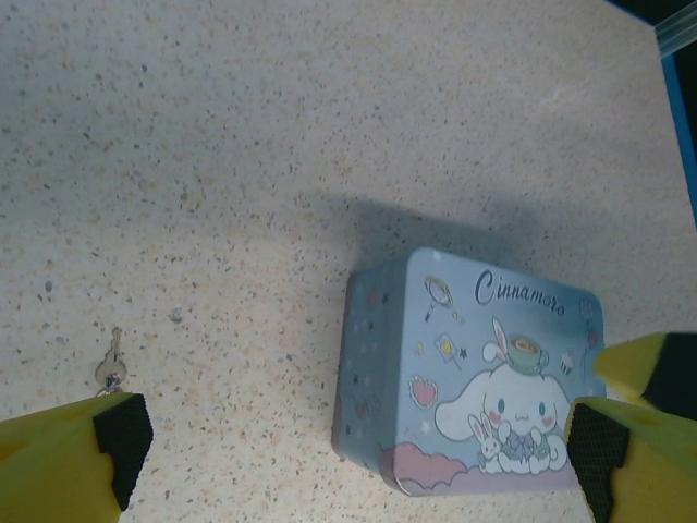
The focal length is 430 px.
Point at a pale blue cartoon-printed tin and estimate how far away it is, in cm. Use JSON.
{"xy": [468, 354], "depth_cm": 23.9}
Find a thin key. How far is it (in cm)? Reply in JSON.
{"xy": [110, 375], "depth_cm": 22.0}
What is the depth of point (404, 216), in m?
0.333
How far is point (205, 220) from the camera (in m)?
0.259
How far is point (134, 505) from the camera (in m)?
0.214
